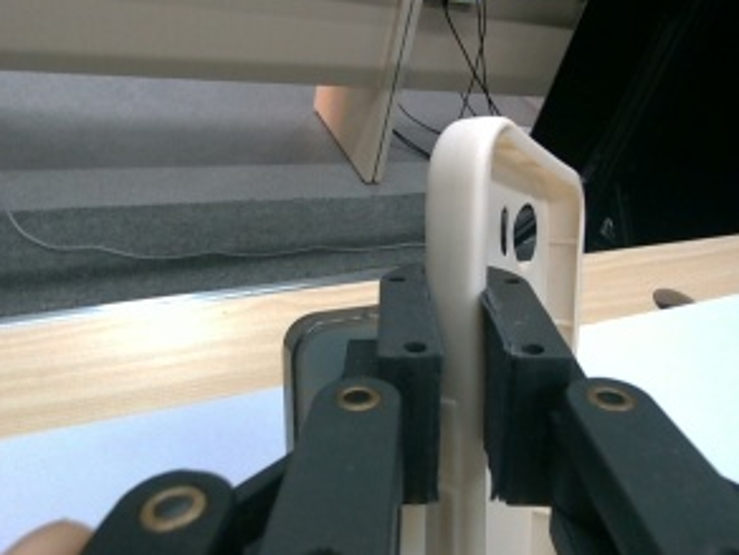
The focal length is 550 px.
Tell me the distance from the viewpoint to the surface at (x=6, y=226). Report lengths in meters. About 1.388 m
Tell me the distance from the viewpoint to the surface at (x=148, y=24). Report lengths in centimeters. About 134.2 cm
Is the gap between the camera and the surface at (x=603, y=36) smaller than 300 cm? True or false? True
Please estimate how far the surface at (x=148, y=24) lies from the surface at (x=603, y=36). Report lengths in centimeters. About 109.6 cm
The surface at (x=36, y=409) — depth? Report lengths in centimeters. About 30.2 cm
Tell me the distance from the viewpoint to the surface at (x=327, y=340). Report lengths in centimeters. About 13.8 cm
